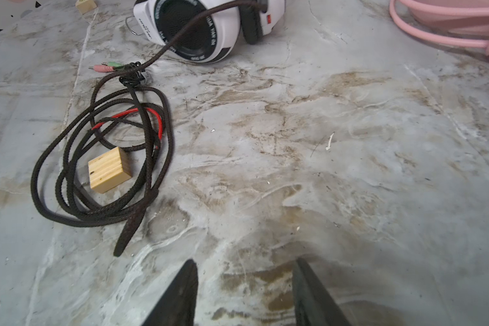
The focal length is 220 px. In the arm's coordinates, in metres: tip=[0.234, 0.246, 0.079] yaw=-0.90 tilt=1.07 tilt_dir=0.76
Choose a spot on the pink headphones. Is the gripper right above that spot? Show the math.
Pink headphones: pixel (477, 14)
Spot straight below the gripper: (258, 281)
Gap right in the image ~ 0.198 m
Gap up in the image ~ 0.175 m
Image right, in the arm's axes = (cos(yaw), sin(yaw)) = (cos(-0.90), sin(-0.90)) = (0.622, -0.783)
Image up, in the arm's axes = (-sin(yaw), cos(yaw)) = (0.783, 0.622)
Move = gap right * image right + gap up * image up = 0.198 * (0.622, -0.783) + 0.175 * (0.783, 0.622) = (0.260, -0.046) m
New position = tip + move = (0.234, 0.246) + (0.260, -0.046) = (0.494, 0.200) m
Length of the move = sqrt(0.260**2 + (-0.046)**2) = 0.264 m
Lined up (within 0.02 m)? 0.264 >= 0.02, so no
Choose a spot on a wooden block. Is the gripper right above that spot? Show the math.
Wooden block: pixel (110, 169)
Spot straight below the gripper: (258, 281)
Gap right in the image ~ -0.132 m
Gap up in the image ~ 0.085 m
Image right, in the arm's axes = (cos(yaw), sin(yaw)) = (cos(-0.90), sin(-0.90)) = (0.622, -0.783)
Image up, in the arm's axes = (-sin(yaw), cos(yaw)) = (0.783, 0.622)
Move = gap right * image right + gap up * image up = -0.132 * (0.622, -0.783) + 0.085 * (0.783, 0.622) = (-0.016, 0.156) m
New position = tip + move = (0.234, 0.246) + (-0.016, 0.156) = (0.218, 0.402) m
Length of the move = sqrt((-0.016)**2 + 0.156**2) = 0.157 m
Lined up (within 0.02 m)? 0.157 >= 0.02, so no
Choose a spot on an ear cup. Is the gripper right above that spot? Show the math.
Ear cup: pixel (208, 4)
Spot straight below the gripper: (258, 281)
Gap right in the image ~ -0.029 m
Gap up in the image ~ 0.206 m
Image right, in the arm's axes = (cos(yaw), sin(yaw)) = (cos(-0.90), sin(-0.90)) = (0.622, -0.783)
Image up, in the arm's axes = (-sin(yaw), cos(yaw)) = (0.783, 0.622)
Move = gap right * image right + gap up * image up = -0.029 * (0.622, -0.783) + 0.206 * (0.783, 0.622) = (0.143, 0.151) m
New position = tip + move = (0.234, 0.246) + (0.143, 0.151) = (0.377, 0.397) m
Length of the move = sqrt(0.143**2 + 0.151**2) = 0.208 m
Lined up (within 0.02 m)? 0.208 >= 0.02, so no
